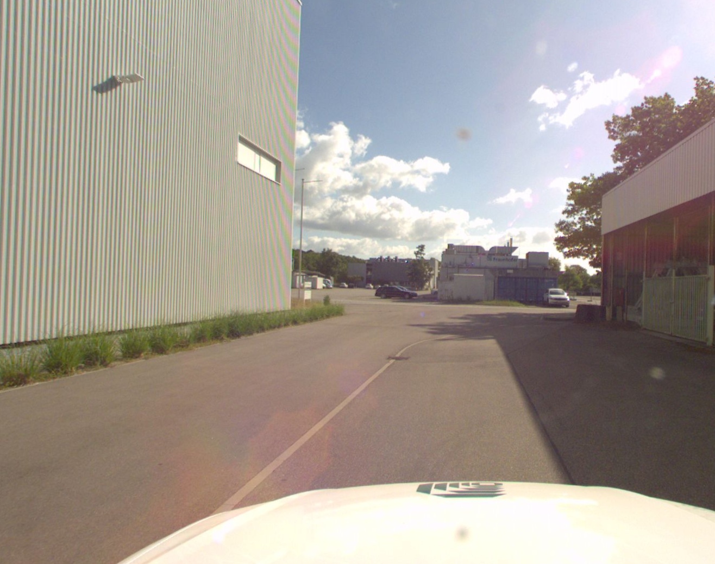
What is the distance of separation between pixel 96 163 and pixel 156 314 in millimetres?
4186

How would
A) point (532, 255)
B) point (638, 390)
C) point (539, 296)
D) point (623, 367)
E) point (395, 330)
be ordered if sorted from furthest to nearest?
point (532, 255), point (539, 296), point (395, 330), point (623, 367), point (638, 390)

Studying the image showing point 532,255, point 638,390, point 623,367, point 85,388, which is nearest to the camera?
point 638,390

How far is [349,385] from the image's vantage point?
8711mm

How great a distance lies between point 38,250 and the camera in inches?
458

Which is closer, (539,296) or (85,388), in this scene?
(85,388)

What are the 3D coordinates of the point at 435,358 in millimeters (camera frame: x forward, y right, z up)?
(11636, 1828, -1689)

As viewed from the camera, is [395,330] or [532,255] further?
[532,255]

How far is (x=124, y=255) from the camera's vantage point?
14112 millimetres

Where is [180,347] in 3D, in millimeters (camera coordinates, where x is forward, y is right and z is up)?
(11832, -3518, -1356)

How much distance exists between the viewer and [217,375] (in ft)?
30.4

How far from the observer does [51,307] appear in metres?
12.0

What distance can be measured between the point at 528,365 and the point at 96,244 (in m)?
9.97

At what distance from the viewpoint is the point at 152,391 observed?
801 cm

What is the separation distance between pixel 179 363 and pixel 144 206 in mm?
5870

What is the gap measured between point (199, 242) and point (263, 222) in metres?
5.15

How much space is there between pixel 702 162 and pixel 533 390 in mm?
8989

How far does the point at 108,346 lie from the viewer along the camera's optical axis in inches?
380

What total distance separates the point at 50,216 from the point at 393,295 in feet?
166

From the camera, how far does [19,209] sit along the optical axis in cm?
1117

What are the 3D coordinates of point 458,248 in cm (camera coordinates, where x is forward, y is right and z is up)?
(5801, 1171, 372)

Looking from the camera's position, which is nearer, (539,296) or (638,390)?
(638,390)

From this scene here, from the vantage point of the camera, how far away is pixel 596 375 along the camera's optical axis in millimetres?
8486
